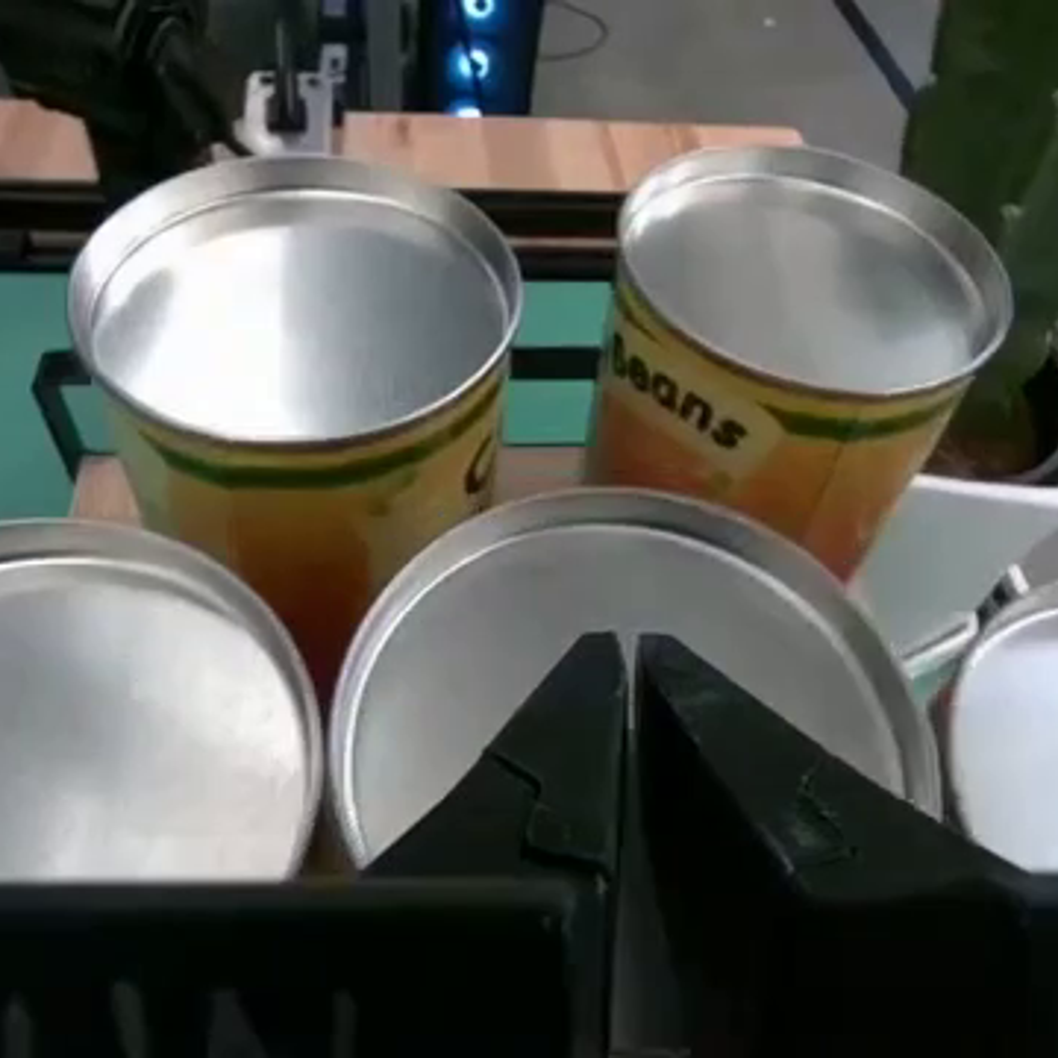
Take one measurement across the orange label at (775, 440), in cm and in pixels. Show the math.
True span ≈ 5.6 cm
Opposite edges: (597, 386), (906, 481)
Span in the image = sqrt((906 - 597)^2 + (481 - 386)^2) = 323 px
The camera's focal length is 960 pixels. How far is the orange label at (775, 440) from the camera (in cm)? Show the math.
Distance = focal length * true span / span in the image = 960 * 5.6 / 323 = 16.6 cm
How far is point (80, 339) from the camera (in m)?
0.13
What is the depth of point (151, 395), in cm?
13.1
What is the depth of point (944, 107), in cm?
24.9
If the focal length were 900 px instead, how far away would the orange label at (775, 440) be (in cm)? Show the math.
Distance = focal length * true span / span in the image = 900 * 5.6 / 323 = 15.6 cm
